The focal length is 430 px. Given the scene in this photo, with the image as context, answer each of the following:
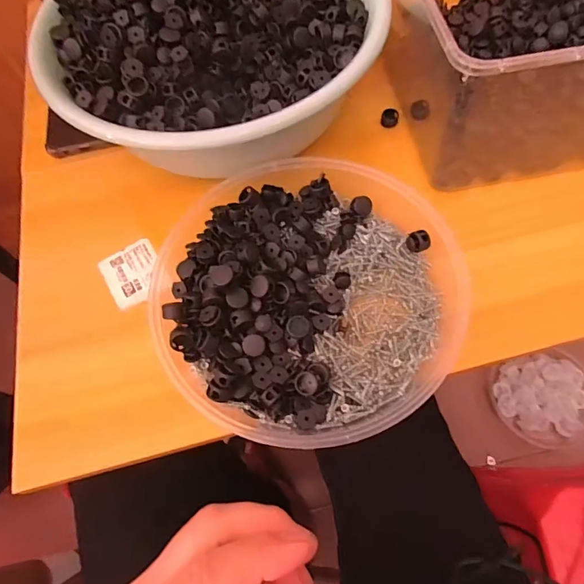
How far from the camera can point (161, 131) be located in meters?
0.335

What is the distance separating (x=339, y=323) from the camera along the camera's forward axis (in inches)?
13.00

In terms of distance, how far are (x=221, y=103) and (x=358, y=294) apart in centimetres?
19.0

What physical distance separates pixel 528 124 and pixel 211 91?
0.924 feet

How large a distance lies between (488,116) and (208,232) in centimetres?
28.0

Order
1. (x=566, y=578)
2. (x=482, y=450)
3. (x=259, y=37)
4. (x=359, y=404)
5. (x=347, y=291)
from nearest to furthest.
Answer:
1. (x=359, y=404)
2. (x=347, y=291)
3. (x=259, y=37)
4. (x=566, y=578)
5. (x=482, y=450)

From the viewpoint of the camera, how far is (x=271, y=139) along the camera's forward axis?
15.13 inches

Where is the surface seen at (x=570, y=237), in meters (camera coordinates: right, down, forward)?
(0.249, -0.049, 0.378)

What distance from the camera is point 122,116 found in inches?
13.19

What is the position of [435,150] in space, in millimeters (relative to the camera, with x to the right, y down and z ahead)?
(134, -131, 398)

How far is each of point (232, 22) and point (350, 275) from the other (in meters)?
0.245

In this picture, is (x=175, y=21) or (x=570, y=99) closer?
(x=175, y=21)

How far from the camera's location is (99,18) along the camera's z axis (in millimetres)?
367

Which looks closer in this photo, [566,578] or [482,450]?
[566,578]

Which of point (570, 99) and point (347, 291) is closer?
point (347, 291)

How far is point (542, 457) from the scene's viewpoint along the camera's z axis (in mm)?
735

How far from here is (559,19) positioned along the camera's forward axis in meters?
0.424

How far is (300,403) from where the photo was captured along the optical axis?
0.294m

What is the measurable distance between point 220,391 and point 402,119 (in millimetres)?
317

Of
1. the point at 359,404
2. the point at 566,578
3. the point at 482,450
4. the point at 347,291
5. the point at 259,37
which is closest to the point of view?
the point at 359,404

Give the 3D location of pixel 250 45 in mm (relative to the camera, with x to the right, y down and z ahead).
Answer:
(-35, -209, 370)

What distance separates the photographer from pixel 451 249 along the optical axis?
0.315 metres

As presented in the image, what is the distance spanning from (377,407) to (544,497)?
0.357 m
